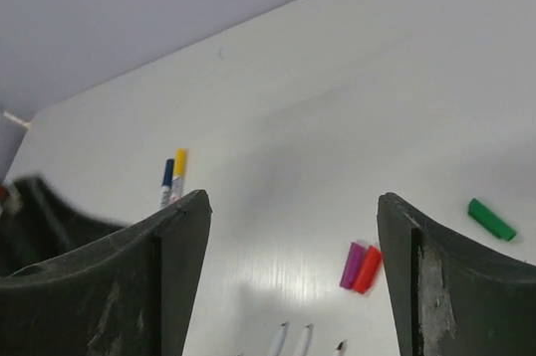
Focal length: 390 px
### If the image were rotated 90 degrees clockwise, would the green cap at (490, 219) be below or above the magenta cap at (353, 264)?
below

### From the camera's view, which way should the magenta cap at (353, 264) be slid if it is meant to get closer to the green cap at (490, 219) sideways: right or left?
right

